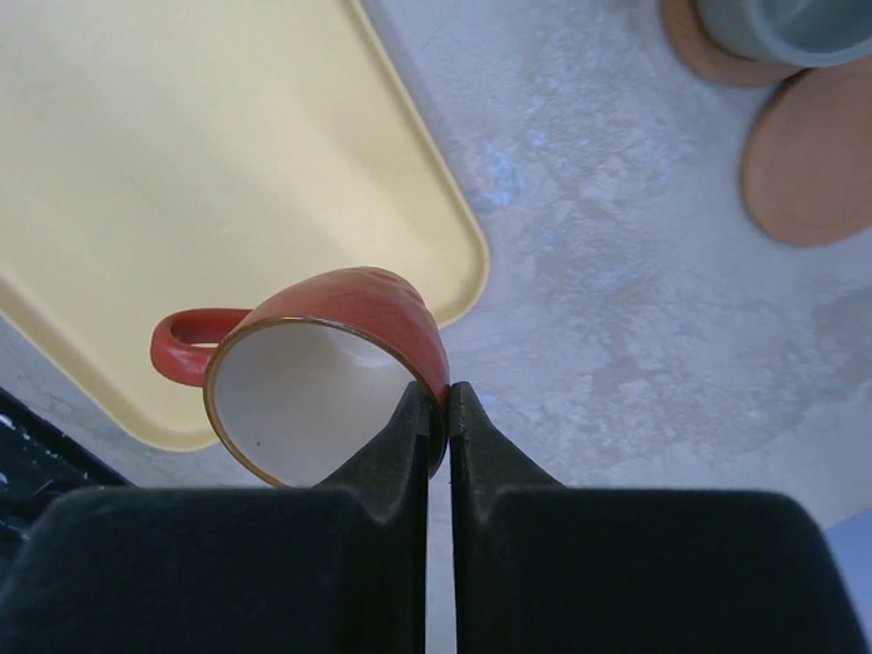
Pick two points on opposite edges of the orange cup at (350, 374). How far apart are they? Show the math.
True size ≈ 6.2 cm
Edge pixels: (203, 388), (448, 365)
Size in pixels = √((448 - 203)² + (388 - 365)²) = 246 px
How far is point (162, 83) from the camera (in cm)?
22.3
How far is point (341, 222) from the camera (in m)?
0.254
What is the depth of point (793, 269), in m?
0.282
